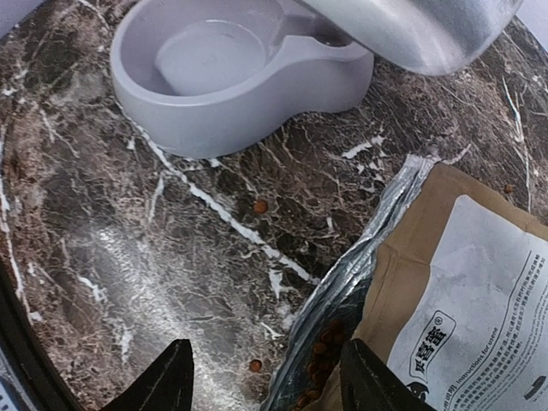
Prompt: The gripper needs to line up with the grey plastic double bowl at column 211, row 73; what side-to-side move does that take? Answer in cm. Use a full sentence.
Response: The side-to-side move that centers the gripper on the grey plastic double bowl at column 211, row 73 is 4.5 cm left.

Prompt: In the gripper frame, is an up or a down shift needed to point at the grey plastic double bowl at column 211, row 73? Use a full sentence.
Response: To aim directly at the grey plastic double bowl at column 211, row 73, the end effector must shift, in its own frame, up.

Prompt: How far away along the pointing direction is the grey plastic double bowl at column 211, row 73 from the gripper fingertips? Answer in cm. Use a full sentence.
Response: Depth-wise, along the approach, the grey plastic double bowl at column 211, row 73 lies in front of the fingers by 17.9 cm.

